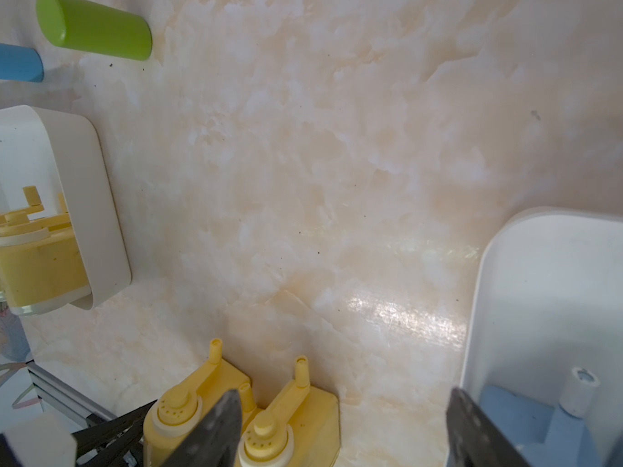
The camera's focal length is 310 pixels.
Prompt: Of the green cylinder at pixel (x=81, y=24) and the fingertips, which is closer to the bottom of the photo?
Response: the fingertips

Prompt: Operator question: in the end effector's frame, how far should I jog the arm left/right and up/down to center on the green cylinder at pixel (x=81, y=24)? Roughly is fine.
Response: 17 cm left and 11 cm up

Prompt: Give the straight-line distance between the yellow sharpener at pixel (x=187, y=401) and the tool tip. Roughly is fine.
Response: 19 cm

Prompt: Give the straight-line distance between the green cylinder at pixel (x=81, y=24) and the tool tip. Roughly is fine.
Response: 26 cm

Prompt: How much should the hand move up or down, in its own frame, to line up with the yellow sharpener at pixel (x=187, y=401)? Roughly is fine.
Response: 12 cm down

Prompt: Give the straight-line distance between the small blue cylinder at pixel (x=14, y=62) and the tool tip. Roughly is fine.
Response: 42 cm

